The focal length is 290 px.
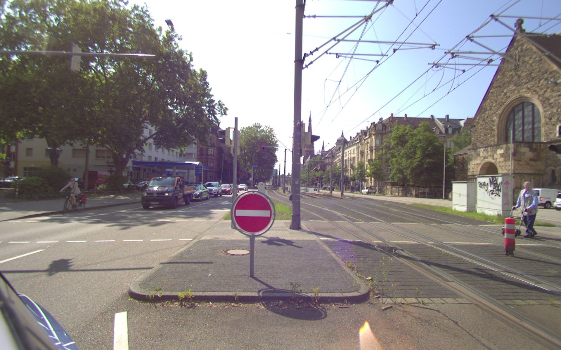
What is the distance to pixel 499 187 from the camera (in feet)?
47.6

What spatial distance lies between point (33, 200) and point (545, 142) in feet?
155

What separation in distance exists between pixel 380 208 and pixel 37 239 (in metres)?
18.0

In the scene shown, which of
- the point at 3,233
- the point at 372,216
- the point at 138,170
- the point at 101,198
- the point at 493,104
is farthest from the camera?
the point at 138,170

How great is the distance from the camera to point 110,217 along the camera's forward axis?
1319cm

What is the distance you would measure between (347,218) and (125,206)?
15.0 metres

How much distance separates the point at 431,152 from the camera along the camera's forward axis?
148 ft

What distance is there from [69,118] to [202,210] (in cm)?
1619

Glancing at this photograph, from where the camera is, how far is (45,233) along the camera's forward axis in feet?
28.8

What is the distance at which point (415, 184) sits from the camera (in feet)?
153

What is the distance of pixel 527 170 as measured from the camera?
1243 inches

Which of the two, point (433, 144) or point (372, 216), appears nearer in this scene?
point (372, 216)

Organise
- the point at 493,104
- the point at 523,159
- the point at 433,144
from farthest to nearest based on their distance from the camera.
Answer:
the point at 433,144
the point at 493,104
the point at 523,159

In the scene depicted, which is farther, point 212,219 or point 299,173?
point 212,219

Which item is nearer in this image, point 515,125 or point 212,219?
point 212,219

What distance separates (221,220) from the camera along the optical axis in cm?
1145

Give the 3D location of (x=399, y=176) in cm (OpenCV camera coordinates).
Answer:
(2304, 50, 5443)

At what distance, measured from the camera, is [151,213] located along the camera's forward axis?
49.8ft

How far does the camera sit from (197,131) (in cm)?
3630

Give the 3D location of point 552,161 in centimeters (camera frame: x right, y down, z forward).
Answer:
(2949, -134, 3109)

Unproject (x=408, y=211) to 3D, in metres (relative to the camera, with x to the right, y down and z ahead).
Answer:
(8.11, 2.24, 17.86)

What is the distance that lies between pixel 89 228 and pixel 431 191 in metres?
48.7

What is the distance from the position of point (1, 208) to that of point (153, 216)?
8.27 metres
